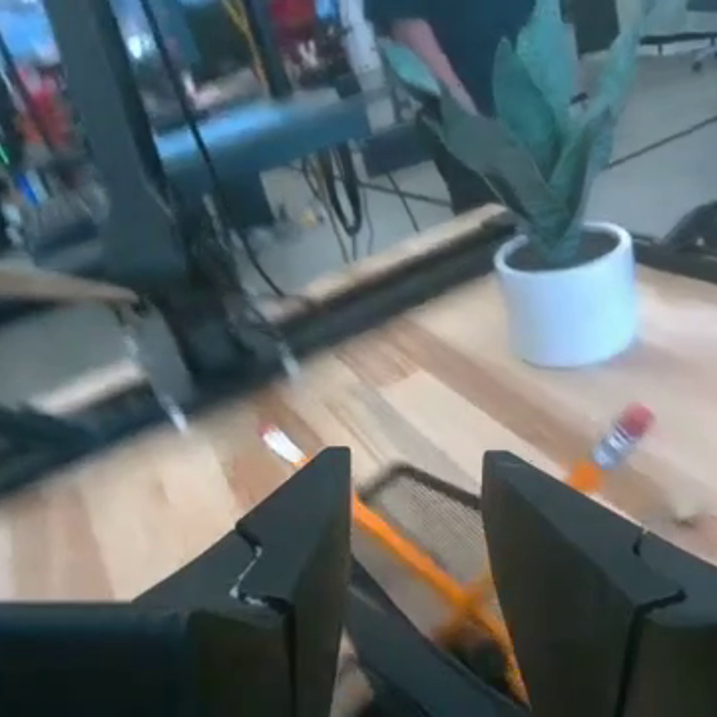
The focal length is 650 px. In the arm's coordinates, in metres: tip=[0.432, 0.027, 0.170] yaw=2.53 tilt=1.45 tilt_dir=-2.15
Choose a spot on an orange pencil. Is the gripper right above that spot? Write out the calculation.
Orange pencil: pixel (433, 570)
Going straight down, the gripper lands: below the image
Error right in the image ≈ -0.010 m
Error up in the image ≈ 0.072 m
Image right, in the arm's axes = (cos(yaw), sin(yaw)) = (cos(2.53), sin(2.53)) = (-0.819, 0.574)
Image up, in the arm's axes = (-sin(yaw), cos(yaw)) = (-0.574, -0.819)
Move = error right · image right + error up · image up = -0.010 · (-0.819, 0.574) + 0.072 · (-0.574, -0.819) = (-0.033, -0.065) m
Goal = tip + move = (0.432, 0.027) + (-0.033, -0.065) = (0.399, -0.038) m
Distance to move = √((-0.033)² + (-0.065)²) = 0.073 m
Lined up (within 0.02 m)? 0.073 ≥ 0.02, so no
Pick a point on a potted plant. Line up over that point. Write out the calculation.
Potted plant: pixel (560, 200)
Going straight down, the gripper lands: below the image
Error right in the image ≈ 0.107 m
Error up in the image ≈ 0.332 m
Image right, in the arm's axes = (cos(yaw), sin(yaw)) = (cos(2.53), sin(2.53)) = (-0.819, 0.574)
Image up, in the arm's axes = (-sin(yaw), cos(yaw)) = (-0.574, -0.819)
Move = error right · image right + error up · image up = 0.107 · (-0.819, 0.574) + 0.332 · (-0.574, -0.819) = (-0.278, -0.210) m
Goal = tip + move = (0.432, 0.027) + (-0.278, -0.210) = (0.154, -0.183) m
Distance to move = √((-0.278)² + (-0.210)²) = 0.348 m
Lined up to begin with (within 0.02 m)? 0.348 ≥ 0.02, so no
